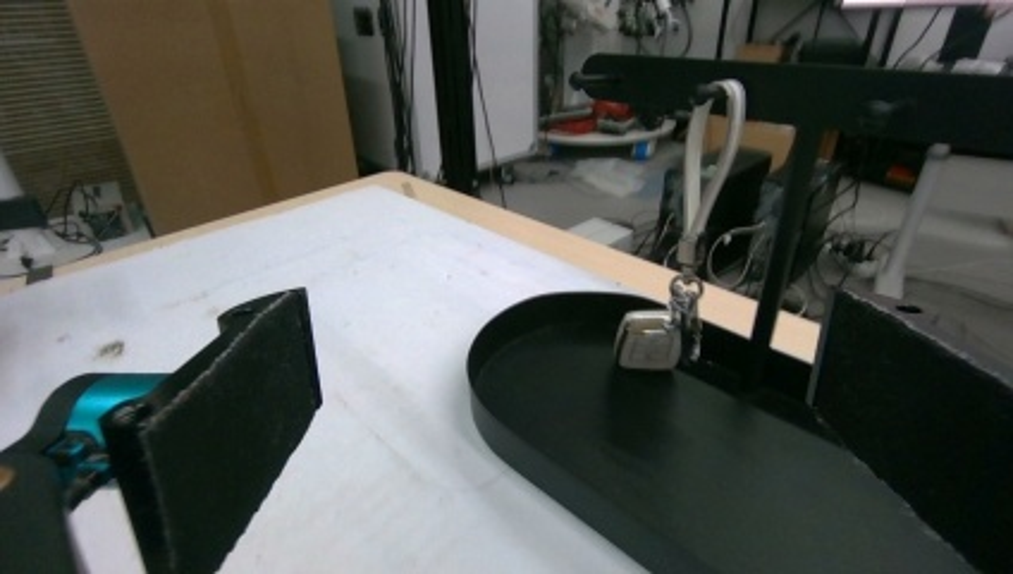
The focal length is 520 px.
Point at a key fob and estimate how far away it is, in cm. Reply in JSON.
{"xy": [648, 338], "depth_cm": 32.3}
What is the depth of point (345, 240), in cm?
54.4
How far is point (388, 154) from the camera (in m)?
2.32
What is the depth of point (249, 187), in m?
1.85
